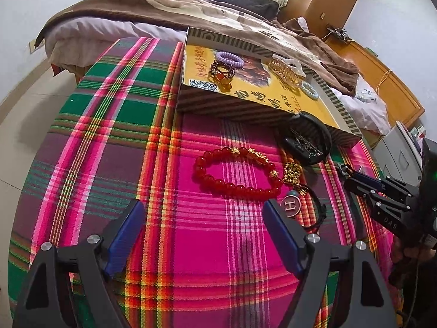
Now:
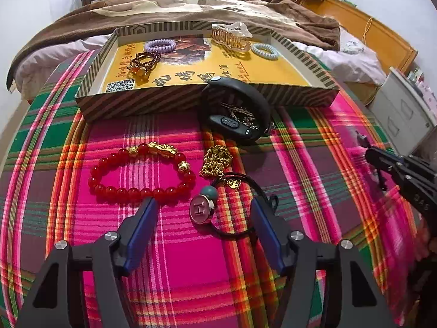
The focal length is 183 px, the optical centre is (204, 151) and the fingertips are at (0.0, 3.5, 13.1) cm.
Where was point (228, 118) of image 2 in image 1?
[297, 142]
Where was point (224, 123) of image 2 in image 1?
[296, 146]
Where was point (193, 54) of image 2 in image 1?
[259, 78]
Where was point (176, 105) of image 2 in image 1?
[261, 121]
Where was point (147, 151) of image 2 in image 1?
[244, 155]
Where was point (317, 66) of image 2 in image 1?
[348, 114]
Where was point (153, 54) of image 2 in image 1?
[229, 66]
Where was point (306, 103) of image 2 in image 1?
[338, 143]
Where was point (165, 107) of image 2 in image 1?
[252, 119]
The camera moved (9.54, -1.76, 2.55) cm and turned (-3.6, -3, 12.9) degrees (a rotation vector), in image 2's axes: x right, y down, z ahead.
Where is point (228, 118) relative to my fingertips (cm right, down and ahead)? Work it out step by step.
Match in image 1: (297, 142)
Lens distortion: too large to triangulate
Depth ≈ 16.9 cm
Right of the camera = (x - centre x) * depth / focal length = (228 - 204) * 16.9 / 183 = 2.2 cm
Down from the camera = (y - centre y) * depth / focal length = (118 - 151) * 16.9 / 183 = -3.0 cm
Offset = (right, down, depth) - fingertips = (2.2, -3.0, 16.9) - (0.0, 3.5, 13.1) = (2.2, -6.5, 3.8) cm
Would closing now pinch that exact spot? no
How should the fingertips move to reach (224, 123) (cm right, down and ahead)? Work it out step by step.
Match in image 1: (296, 146)
Lens distortion: too large to triangulate
Depth ≈ 16.4 cm
Right of the camera = (x - centre x) * depth / focal length = (224 - 204) * 16.4 / 183 = 1.8 cm
Down from the camera = (y - centre y) * depth / focal length = (123 - 151) * 16.4 / 183 = -2.5 cm
Offset = (right, down, depth) - fingertips = (1.8, -2.5, 16.4) - (0.0, 3.5, 13.1) = (1.8, -6.0, 3.3) cm
Would closing now pinch that exact spot? no
